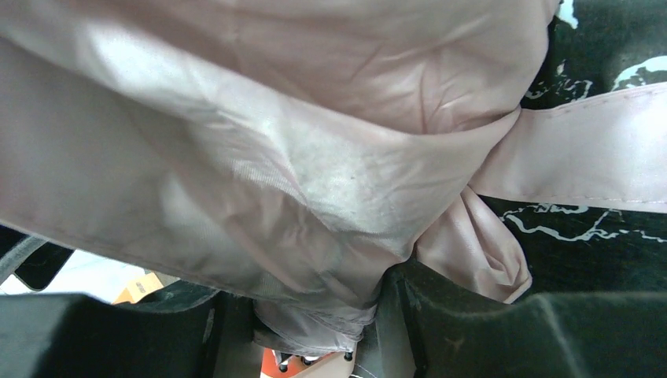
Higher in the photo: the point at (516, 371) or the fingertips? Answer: the fingertips
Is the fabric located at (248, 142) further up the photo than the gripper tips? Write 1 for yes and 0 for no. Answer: 1
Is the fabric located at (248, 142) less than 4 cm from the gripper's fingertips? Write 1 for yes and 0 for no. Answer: 0
